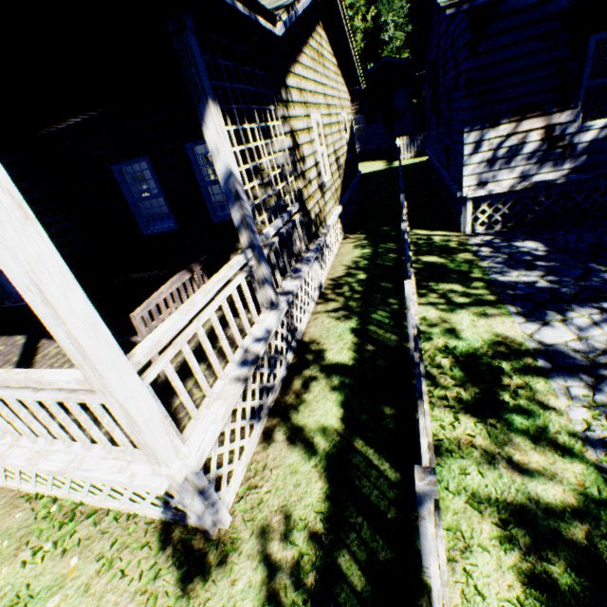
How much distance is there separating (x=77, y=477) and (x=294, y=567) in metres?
2.10

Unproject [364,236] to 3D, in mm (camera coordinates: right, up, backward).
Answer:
(1951, 2133, -9680)

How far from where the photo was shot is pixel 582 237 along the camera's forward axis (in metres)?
6.45

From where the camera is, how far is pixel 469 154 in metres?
7.06

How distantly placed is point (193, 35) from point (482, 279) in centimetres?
588

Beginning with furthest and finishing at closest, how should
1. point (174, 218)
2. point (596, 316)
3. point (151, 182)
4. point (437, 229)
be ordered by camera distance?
point (151, 182) → point (437, 229) → point (174, 218) → point (596, 316)

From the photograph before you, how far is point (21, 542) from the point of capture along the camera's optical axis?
3.41 m

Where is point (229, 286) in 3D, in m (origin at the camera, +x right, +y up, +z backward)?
(-0.87, 0.19, -3.55)

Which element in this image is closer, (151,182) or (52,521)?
(52,521)

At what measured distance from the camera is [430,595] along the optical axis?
7.58 ft

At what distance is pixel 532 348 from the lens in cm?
415

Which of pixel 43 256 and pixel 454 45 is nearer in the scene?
pixel 43 256

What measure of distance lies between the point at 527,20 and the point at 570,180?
10.8ft

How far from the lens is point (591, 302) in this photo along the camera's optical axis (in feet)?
15.4

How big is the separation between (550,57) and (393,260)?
4.84 m

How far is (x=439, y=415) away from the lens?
360 centimetres

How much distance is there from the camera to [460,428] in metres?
3.41

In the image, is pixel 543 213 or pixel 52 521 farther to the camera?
pixel 543 213

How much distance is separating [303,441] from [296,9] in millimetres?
6358

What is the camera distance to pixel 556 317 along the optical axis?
15.0ft

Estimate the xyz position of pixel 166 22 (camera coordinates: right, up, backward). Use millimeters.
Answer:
(-1337, 2743, -2961)

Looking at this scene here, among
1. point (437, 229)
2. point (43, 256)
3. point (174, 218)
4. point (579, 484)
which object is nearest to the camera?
point (43, 256)

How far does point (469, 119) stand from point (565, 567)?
7.72 m
